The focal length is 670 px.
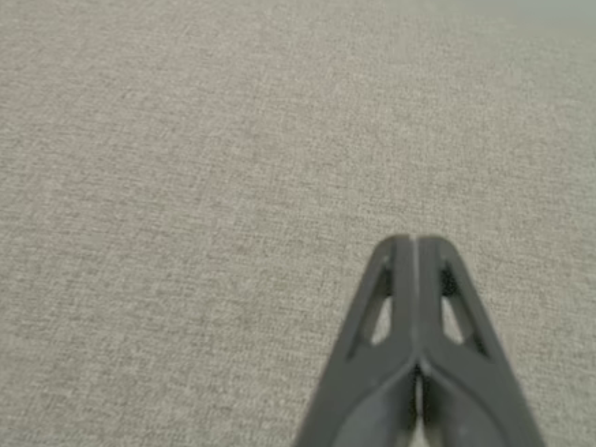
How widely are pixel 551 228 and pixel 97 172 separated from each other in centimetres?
15.8

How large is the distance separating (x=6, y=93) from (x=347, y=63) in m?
0.137

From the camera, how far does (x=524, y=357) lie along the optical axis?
0.623 feet

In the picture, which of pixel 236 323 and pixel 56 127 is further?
pixel 56 127

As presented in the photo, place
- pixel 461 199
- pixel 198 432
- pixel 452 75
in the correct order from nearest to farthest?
pixel 198 432
pixel 461 199
pixel 452 75

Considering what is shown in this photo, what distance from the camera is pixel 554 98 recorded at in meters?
0.294

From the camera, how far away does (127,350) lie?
19.0 centimetres

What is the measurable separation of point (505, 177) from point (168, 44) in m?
0.162

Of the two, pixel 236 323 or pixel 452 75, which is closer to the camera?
pixel 236 323

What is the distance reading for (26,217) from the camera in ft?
0.735

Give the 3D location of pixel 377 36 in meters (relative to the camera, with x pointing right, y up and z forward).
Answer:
(0.039, 0.094, 0.330)

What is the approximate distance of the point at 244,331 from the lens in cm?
19.5

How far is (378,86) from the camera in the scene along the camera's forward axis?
0.957 ft

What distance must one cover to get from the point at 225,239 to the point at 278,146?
0.051 m

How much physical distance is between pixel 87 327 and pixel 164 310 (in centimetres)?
2.0

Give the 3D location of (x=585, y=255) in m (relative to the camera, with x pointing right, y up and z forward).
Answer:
(0.098, -0.012, 0.220)

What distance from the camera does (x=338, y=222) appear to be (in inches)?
8.90

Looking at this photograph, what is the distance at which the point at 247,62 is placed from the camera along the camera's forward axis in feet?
0.980

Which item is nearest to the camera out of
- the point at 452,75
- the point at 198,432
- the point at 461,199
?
the point at 198,432

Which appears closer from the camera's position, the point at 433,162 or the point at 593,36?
the point at 433,162

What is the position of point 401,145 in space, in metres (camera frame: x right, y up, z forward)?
(0.040, 0.030, 0.259)

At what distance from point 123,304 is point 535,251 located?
0.130 metres

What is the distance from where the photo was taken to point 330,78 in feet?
0.965
